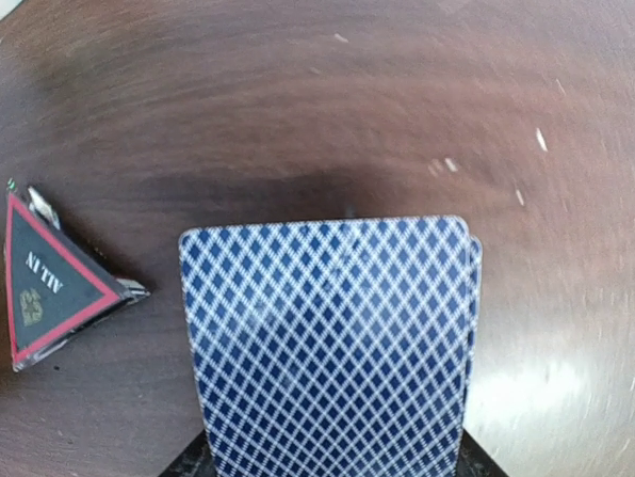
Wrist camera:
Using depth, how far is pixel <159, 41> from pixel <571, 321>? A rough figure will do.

About 7 in

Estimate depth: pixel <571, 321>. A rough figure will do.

About 4 in

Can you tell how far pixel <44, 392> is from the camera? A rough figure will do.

About 4 in

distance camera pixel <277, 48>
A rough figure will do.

About 4 in

